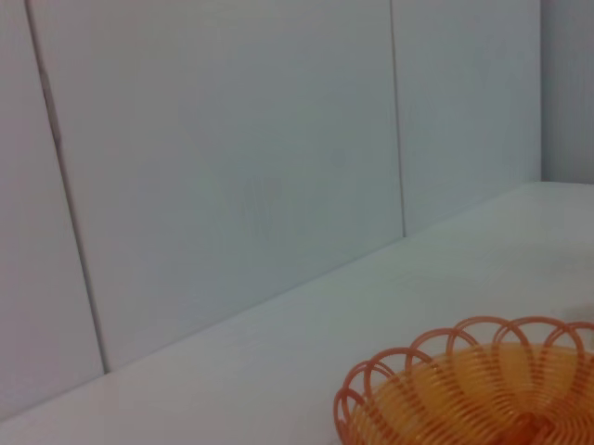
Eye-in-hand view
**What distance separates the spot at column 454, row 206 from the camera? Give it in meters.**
0.763 m

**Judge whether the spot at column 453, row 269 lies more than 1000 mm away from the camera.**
no

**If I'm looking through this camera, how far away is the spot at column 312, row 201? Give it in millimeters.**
591 mm

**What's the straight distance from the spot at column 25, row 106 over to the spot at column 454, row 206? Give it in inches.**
21.6 in

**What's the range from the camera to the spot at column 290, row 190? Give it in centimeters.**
56.9 cm

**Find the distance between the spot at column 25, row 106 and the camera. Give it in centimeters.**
40.0 cm

